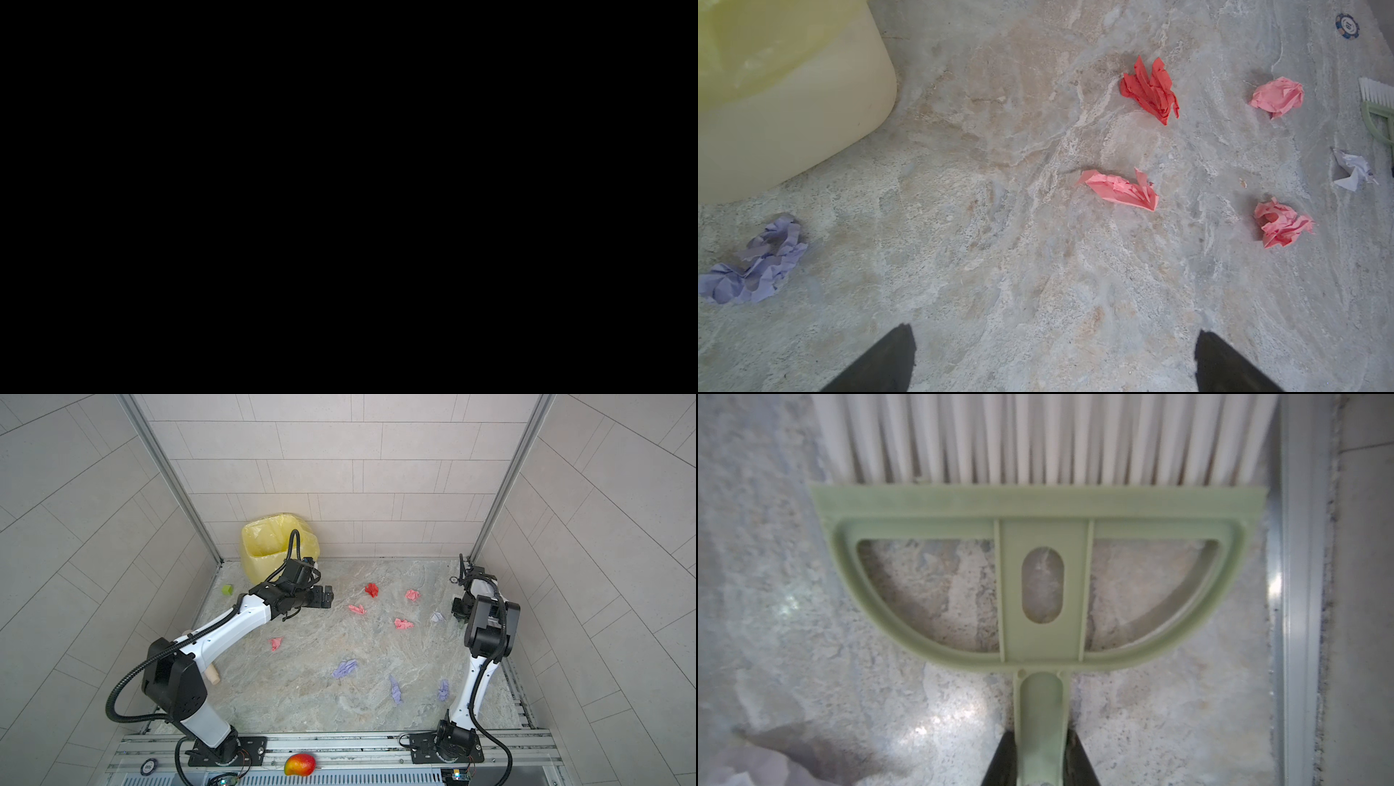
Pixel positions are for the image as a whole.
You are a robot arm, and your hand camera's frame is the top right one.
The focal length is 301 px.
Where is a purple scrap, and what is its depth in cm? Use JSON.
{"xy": [753, 265], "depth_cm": 22.6}
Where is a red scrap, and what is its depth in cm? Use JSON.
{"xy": [1149, 97], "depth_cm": 33.4}
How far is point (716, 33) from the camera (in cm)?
9.1
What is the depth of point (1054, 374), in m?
0.261
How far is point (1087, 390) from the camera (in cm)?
26.4
